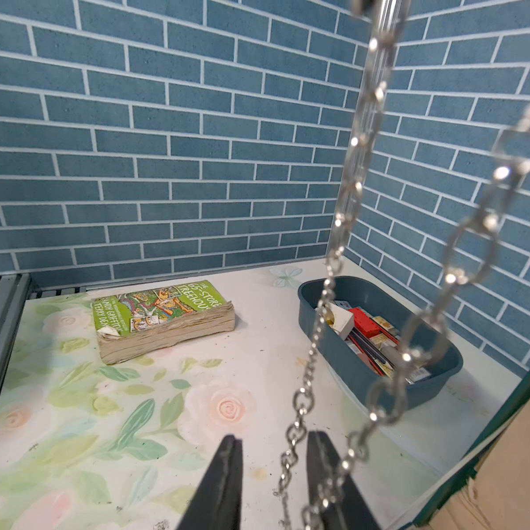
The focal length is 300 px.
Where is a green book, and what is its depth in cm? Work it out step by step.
Pixel: (144, 321)
Opposite edges: (97, 332), (225, 300)
Size in the image = √((225 − 97)² + (332 − 300)²) = 132 px
True size ≈ 19.6 cm
Distance from the camera = focal length × true size ÷ size in the image = 300 × 19.6 ÷ 132 = 44.5 cm
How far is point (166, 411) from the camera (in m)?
0.361
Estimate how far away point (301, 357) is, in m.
0.470
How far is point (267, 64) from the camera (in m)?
0.589
